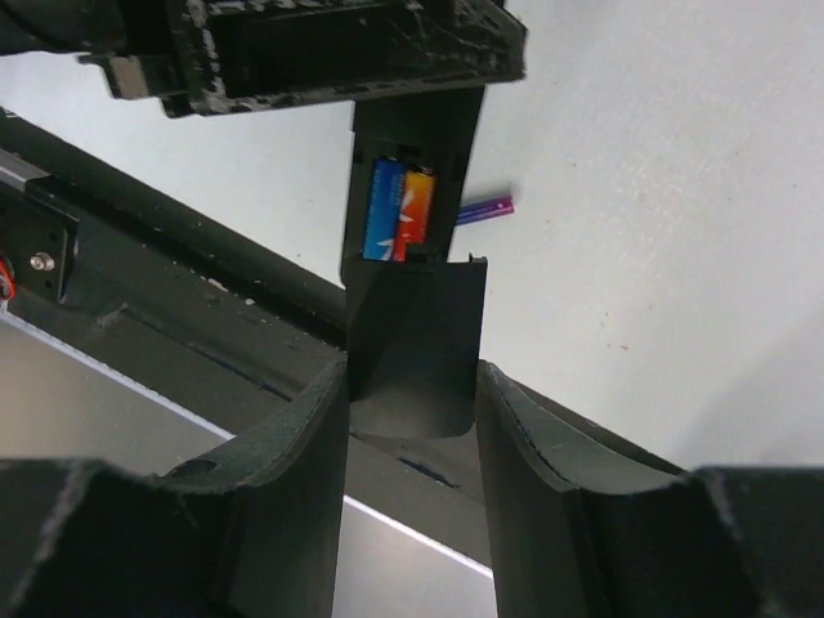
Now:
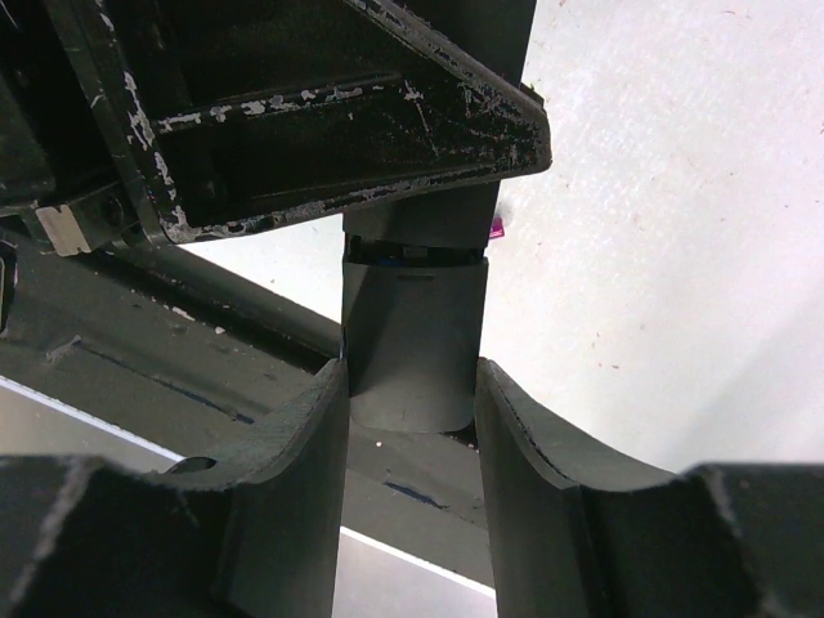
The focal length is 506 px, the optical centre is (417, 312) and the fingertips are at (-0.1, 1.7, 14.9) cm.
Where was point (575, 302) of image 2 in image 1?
[583, 281]
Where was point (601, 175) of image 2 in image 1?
[608, 155]
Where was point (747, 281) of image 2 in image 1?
[756, 263]
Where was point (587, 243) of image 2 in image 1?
[595, 222]
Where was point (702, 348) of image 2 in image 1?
[712, 330]
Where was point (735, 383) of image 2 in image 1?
[748, 368]
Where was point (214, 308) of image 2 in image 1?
[246, 282]
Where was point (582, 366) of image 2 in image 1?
[591, 346]
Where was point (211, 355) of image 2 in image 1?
[241, 326]
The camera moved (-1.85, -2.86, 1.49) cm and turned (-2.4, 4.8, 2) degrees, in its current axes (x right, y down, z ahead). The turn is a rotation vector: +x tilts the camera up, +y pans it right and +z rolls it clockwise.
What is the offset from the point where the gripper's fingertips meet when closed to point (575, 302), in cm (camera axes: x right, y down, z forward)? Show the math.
Same point in image 1: (583, 281)
Lens distortion: small
Corrected for the turn = (583, 281) rotated by (2.4, -4.8, -2) degrees = (536, 256)
Parallax in y = 256 - 302 = -46 px
Pixels from centre = 256 - 312 = -56 px
Depth = (focal length * move down - pixels from centre * move ahead) / parallax = (506 * (-2.86) - (-56) * 1.49) / (-46) = (-1447.16 - (-83.44)) / (-46) = -1363.72 / (-46) = 29.6 cm
Right of the camera = (x - centre x) * depth / focal length = (575 - 417) * 29.6 / 506 = 9.2 cm
Down from the camera = (y - centre y) * depth / focal length = (302 - 312) * 29.6 / 506 = -0.6 cm
From the fingertips = (right, down, depth) - fingertips = (9.2, -0.6, 29.6) - (-0.1, 1.7, 14.9) = (9.3, -2.3, 14.7) cm
Would the fingertips close on that exact spot? no
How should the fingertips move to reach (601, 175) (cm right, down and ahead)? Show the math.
Same point in image 1: (608, 155)
Lens distortion: small
Corrected for the turn = (608, 155) rotated by (2.4, -4.8, -2) degrees = (557, 130)
Parallax in y = 130 - 175 = -45 px
Pixels from centre = 130 - 312 = -182 px
Depth = (focal length * move down - pixels from centre * move ahead) / parallax = (506 * (-2.86) - (-182) * 1.49) / (-45) = (-1447.16 - (-271.18)) / (-45) = -1175.98 / (-45) = 26.1 cm
Right of the camera = (x - centre x) * depth / focal length = (601 - 417) * 26.1 / 506 = 9.5 cm
Down from the camera = (y - centre y) * depth / focal length = (175 - 312) * 26.1 / 506 = -7.1 cm
From the fingertips = (right, down, depth) - fingertips = (9.5, -7.1, 26.1) - (-0.1, 1.7, 14.9) = (9.6, -8.8, 11.2) cm
Would the fingertips close on that exact spot? no
